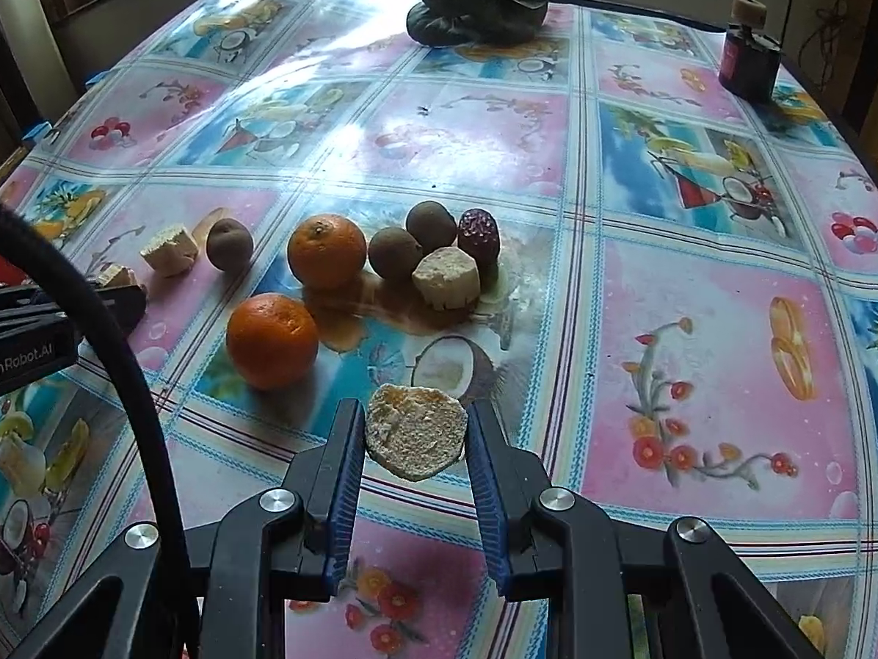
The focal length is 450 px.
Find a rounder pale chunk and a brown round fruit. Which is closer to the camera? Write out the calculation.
Rounder pale chunk: pixel (417, 429), depth: about 11.3 cm
Brown round fruit: pixel (393, 250), depth: about 18.3 cm
Compare the depths: 11.3 < 18.3
Answer: rounder pale chunk
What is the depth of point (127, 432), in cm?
15.8
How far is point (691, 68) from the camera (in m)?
0.33
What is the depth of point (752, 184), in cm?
21.3
